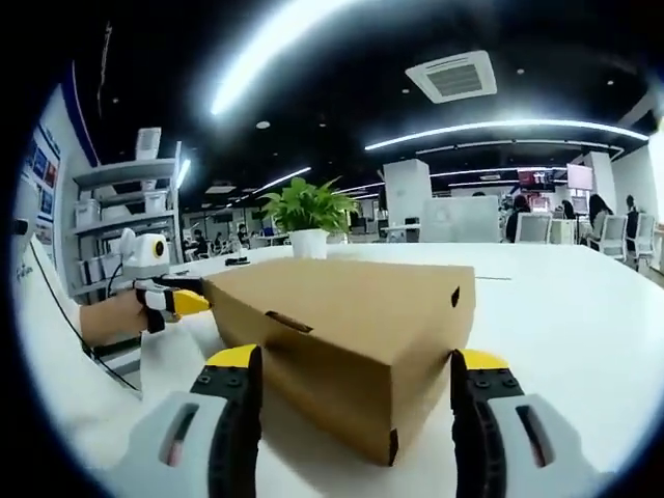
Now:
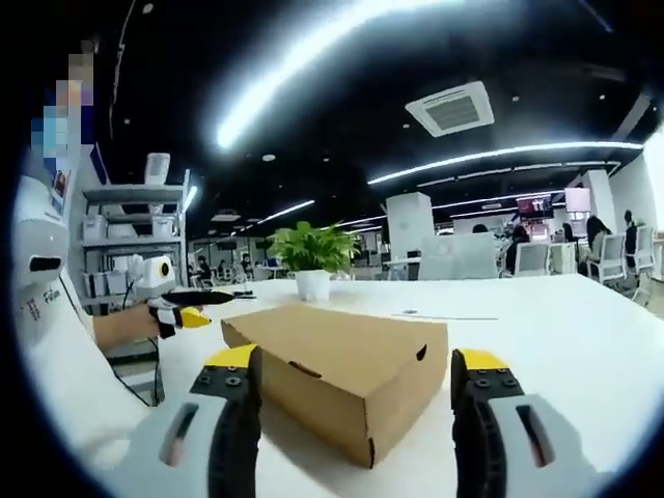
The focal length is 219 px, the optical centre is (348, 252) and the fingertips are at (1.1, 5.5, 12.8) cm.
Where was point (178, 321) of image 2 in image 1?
[170, 305]
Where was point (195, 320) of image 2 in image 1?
[190, 303]
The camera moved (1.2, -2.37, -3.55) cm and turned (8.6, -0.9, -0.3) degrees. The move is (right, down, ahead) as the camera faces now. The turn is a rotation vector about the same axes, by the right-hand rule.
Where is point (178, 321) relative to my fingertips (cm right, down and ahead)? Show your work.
In image 1: (170, 305)
Lens distortion: too large to triangulate
Estimated depth ≈ 21.2 cm
Right of the camera ≈ -22.4 cm
Down from the camera ≈ 9.0 cm
From the fingertips = (right, down, depth) − fingertips = (-22.4, 9.0, 21.2) − (1.1, 5.5, 12.8) = (-23.5, 3.5, 8.4) cm
Between the fingers? no
